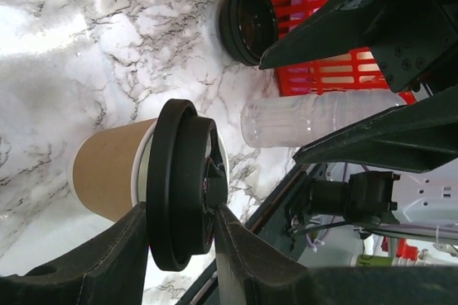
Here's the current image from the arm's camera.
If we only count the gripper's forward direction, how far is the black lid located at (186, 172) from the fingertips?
0.5 cm.
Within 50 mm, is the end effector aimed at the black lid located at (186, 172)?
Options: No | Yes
Yes
